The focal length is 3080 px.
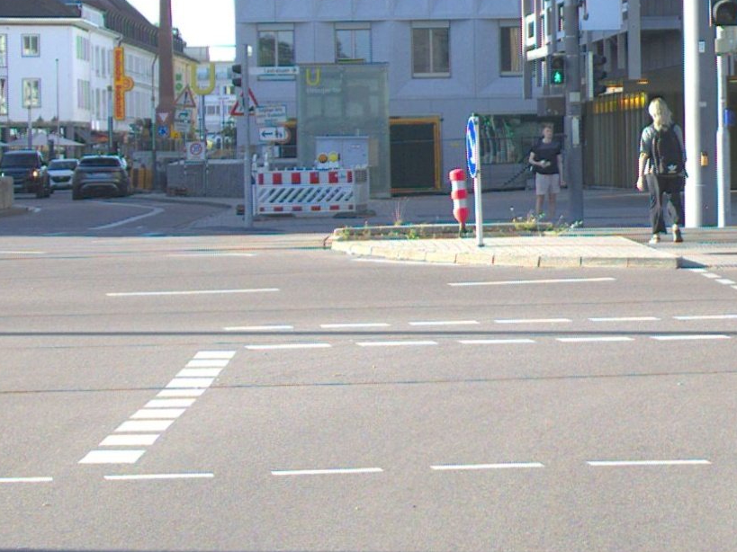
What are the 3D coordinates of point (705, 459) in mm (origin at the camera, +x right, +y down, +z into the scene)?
(1524, 828, 13929)

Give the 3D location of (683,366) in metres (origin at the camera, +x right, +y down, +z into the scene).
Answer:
(1.94, 0.56, 19.00)

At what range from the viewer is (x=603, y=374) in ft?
60.4

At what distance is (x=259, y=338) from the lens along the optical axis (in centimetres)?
2147

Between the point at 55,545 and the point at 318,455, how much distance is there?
3.03m

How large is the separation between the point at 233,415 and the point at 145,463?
2306mm

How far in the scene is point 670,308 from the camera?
23.9m

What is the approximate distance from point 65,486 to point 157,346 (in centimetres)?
771

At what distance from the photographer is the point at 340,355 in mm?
19899

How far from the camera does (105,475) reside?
13292 millimetres

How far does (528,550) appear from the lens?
1083 centimetres

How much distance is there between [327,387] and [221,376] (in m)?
0.93

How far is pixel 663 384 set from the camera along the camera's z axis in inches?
696

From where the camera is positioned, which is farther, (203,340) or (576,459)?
(203,340)

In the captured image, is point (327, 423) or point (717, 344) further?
point (717, 344)

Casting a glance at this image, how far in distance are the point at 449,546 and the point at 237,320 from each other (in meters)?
12.3

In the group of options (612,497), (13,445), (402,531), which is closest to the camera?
(402,531)

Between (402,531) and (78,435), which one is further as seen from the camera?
(78,435)

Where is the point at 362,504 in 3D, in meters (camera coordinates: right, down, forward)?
(-0.02, 0.90, 12.23)

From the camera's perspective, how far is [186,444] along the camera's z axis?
14.6 meters

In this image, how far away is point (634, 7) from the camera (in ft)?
218

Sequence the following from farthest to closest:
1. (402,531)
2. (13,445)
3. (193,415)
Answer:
(193,415)
(13,445)
(402,531)

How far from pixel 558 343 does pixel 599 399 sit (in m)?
3.84
